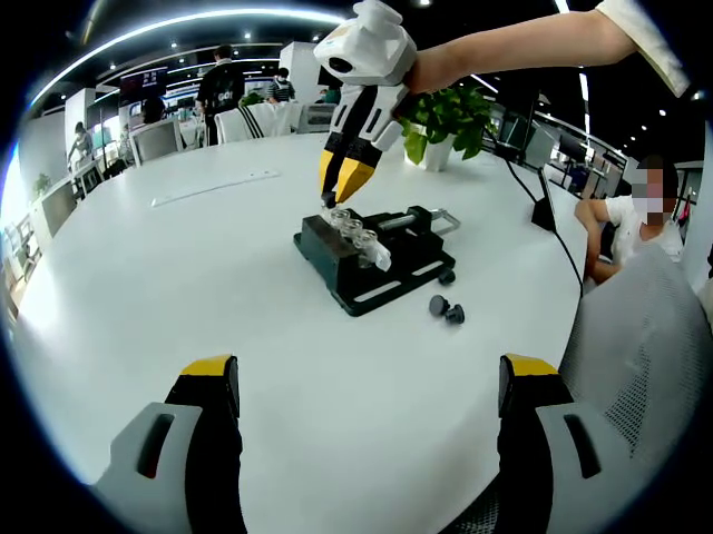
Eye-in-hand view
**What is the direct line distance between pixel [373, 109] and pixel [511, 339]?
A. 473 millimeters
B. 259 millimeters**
B. 259 millimeters

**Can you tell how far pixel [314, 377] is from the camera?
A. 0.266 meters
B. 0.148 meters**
B. 0.148 meters

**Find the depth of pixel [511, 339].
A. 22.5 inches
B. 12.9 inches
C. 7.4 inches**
C. 7.4 inches

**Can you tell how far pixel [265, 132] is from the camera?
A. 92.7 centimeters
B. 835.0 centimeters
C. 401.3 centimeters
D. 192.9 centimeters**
A. 92.7 centimeters

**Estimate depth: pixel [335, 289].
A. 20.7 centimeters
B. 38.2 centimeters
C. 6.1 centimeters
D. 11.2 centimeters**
A. 20.7 centimeters

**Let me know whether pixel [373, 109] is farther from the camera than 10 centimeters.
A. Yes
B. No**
A. Yes

